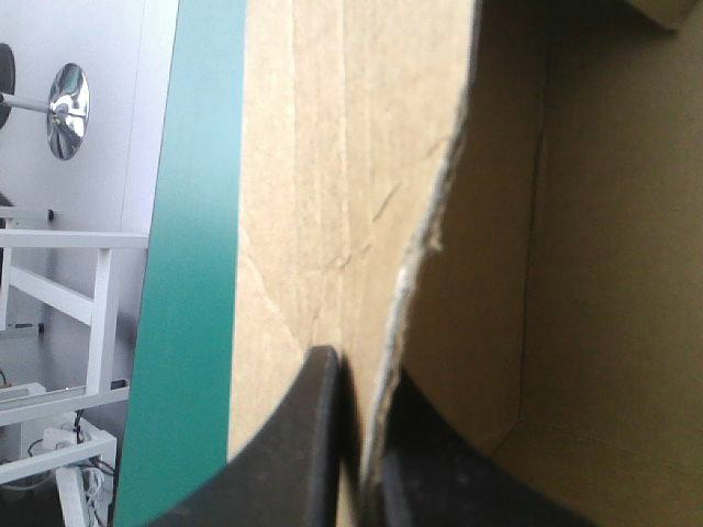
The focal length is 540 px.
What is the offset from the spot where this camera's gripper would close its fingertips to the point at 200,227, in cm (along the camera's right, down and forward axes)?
(-11.4, -3.8, 29.9)

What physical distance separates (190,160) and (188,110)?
40 millimetres

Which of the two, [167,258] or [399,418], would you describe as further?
[167,258]

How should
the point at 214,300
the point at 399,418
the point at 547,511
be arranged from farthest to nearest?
the point at 214,300 > the point at 399,418 > the point at 547,511

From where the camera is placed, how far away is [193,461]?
0.422 m

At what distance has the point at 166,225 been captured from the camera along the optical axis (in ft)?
1.465

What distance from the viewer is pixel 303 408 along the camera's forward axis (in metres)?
0.087

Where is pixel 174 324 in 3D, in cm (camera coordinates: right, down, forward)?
(-13.9, 7.1, 44.0)

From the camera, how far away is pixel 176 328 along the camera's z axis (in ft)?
1.437

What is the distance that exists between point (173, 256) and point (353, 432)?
1.224ft

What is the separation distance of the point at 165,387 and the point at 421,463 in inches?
16.46

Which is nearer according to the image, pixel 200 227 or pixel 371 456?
pixel 371 456

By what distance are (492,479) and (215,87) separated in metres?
0.387

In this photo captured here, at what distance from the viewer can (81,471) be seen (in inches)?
64.68

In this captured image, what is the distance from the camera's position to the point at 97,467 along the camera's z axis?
1.621 meters

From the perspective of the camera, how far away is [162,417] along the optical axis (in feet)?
1.475

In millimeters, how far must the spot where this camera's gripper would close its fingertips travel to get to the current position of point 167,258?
358

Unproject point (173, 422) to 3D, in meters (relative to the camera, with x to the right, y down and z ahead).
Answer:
(-0.140, 0.150, 0.440)

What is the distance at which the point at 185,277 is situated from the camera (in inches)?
16.96

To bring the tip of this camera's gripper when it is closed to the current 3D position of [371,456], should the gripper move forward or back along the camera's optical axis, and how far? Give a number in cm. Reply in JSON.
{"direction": "back", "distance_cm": 4.1}

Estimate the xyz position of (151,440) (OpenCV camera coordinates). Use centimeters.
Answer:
(-16.4, 17.1, 45.9)

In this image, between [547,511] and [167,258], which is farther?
[167,258]

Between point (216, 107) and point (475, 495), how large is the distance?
15.08 inches

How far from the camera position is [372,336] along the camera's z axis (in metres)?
0.091

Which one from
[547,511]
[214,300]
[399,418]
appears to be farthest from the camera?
[214,300]
